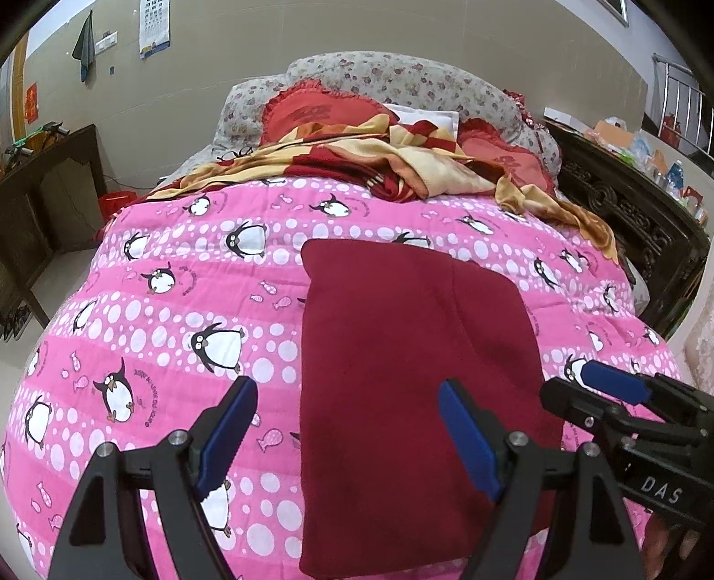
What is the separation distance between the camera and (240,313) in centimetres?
25.5

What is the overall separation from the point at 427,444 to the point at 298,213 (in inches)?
11.44

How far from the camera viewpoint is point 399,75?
733 millimetres

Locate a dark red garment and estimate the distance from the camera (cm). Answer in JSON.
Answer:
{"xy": [403, 358], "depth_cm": 16.8}

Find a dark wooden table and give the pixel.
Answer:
(37, 195)

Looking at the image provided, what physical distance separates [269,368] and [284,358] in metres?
0.016

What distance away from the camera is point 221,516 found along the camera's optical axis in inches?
4.96

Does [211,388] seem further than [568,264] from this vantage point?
No

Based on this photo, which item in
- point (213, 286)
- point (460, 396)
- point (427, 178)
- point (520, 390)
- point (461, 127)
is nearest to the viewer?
point (460, 396)

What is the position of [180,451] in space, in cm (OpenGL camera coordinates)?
(-4.9, -4.4, -5.7)

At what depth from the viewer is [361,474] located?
0.389 feet

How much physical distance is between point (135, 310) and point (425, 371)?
0.275 meters

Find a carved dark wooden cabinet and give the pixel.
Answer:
[632, 208]

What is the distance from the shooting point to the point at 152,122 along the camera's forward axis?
0.927m

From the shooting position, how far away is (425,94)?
2.506 ft

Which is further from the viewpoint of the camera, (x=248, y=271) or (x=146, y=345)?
(x=248, y=271)

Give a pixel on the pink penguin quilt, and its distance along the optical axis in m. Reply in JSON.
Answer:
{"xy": [175, 314], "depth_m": 0.234}

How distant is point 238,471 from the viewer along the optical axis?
6.05 inches

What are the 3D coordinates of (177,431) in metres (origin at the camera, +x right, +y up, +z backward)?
(-0.054, -0.043, -0.064)

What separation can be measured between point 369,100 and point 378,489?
2.664 ft

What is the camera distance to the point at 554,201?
48.4cm
